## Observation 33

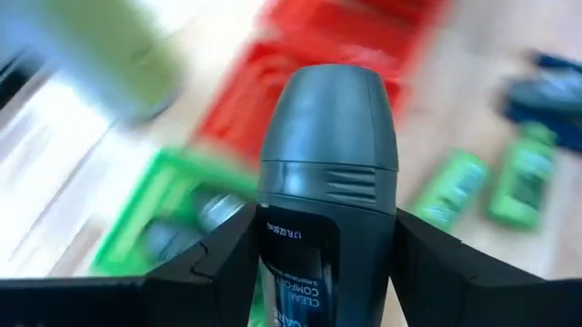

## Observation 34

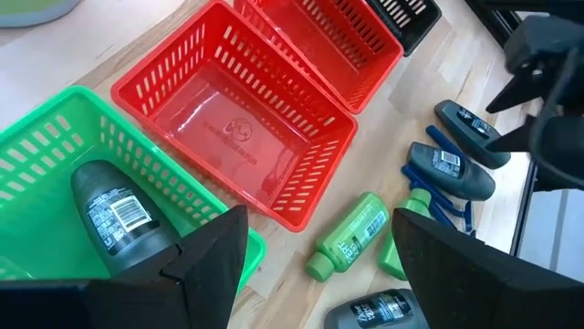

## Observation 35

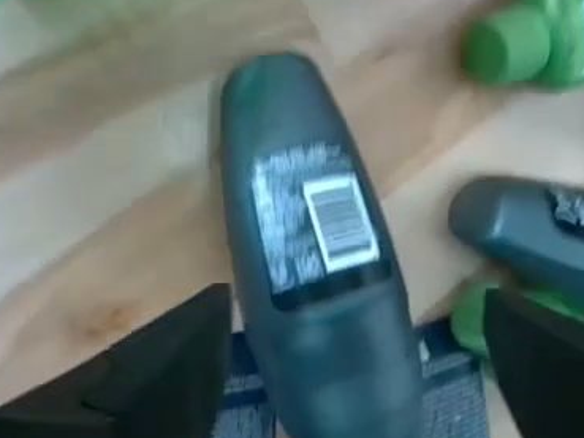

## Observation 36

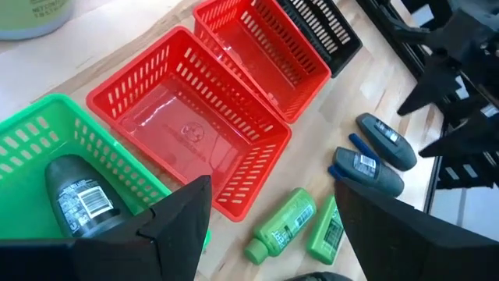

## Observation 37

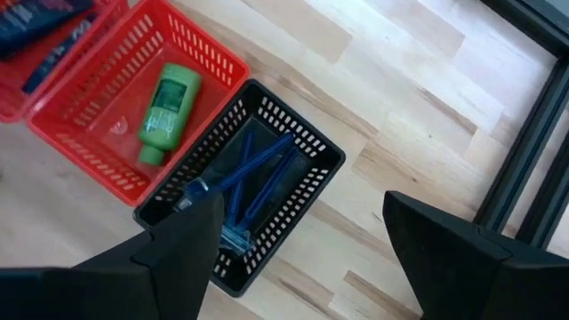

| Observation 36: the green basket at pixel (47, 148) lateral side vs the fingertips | left |
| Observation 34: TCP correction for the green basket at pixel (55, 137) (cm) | left by 15 / up by 1 |
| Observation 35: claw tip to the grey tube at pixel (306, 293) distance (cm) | 2 |
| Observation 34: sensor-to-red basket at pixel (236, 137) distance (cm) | 26 |
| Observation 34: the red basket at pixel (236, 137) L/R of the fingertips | left |
